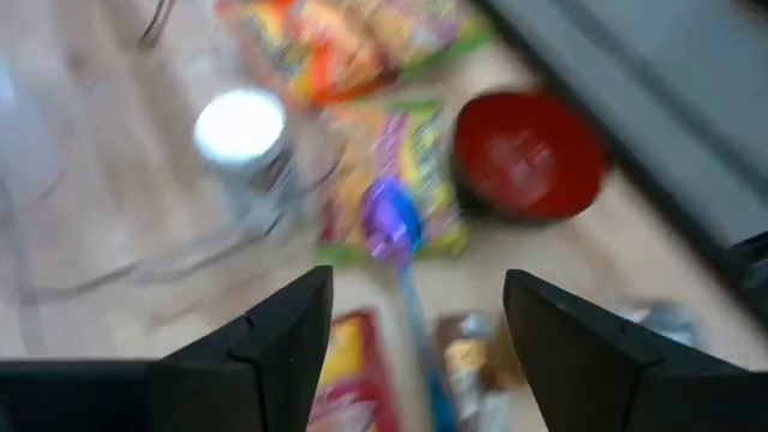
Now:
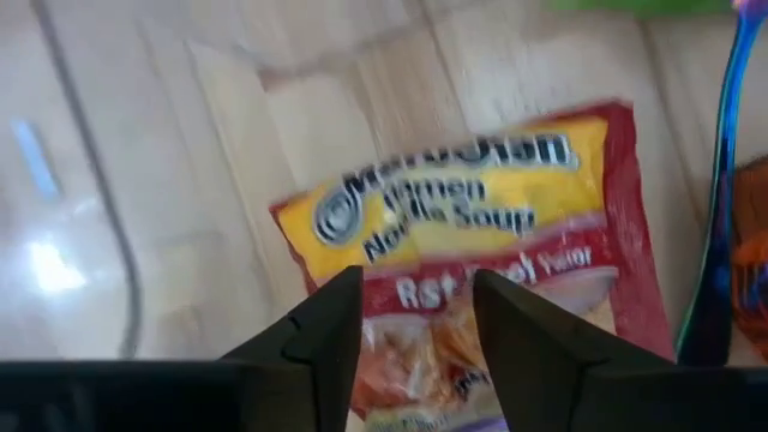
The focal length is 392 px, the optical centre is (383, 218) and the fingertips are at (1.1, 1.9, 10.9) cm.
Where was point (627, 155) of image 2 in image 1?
[374, 336]
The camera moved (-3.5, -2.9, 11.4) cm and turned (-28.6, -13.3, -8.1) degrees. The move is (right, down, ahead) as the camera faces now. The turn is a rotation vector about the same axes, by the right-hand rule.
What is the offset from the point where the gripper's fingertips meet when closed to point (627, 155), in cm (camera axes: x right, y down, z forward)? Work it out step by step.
Match in image 1: (374, 336)
Lens distortion: small
Corrected for the turn = (374, 336) rotated by (28.6, 13.3, 8.1) degrees = (465, 140)
Parallax in x = 465 − 627 = -162 px
Pixels from centre = 465 − 383 = 82 px
Depth = (focal length × move right − pixels from centre × move ahead) ÷ parallax = (392 × (-3.5) − 82 × 11.4) ÷ (-162) = (-1372 − 934.8) ÷ (-162) = -2306.8 ÷ (-162) = 14.2 cm
Right of the camera = (x − centre x) × depth ÷ focal length = (627 − 383) × 14.2 ÷ 392 = 8.8 cm
Down from the camera = (y − centre y) × depth ÷ focal length = (155 − 218) × 14.2 ÷ 392 = -2.3 cm
Offset = (right, down, depth) − fingertips = (8.8, -2.3, 14.2) − (1.1, 1.9, 10.9) = (7.7, -4.2, 3.3) cm
Would the fingertips close on that exact spot? no
